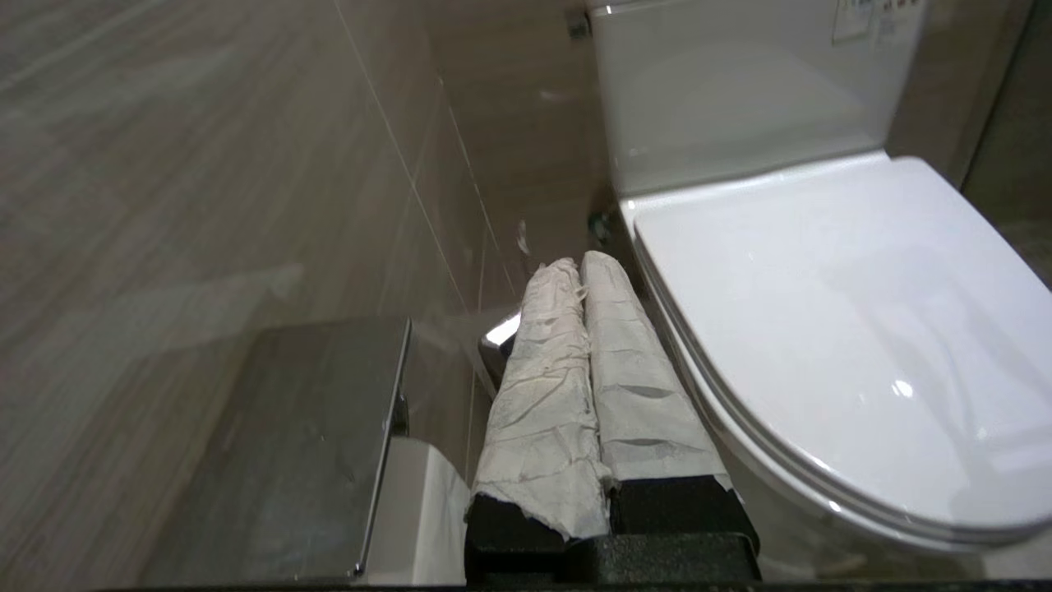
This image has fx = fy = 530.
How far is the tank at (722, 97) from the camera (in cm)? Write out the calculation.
True size ~ 39.5 cm
Endpoints: (602, 97), (899, 97)
Size in the image = 899 - 602 = 297 px
Distance = focal length * true size / size in the image = 530 * 39.5 / 297 = 70.5 cm
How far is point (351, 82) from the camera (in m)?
0.67
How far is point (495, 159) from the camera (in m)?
1.15
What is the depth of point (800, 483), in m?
0.48
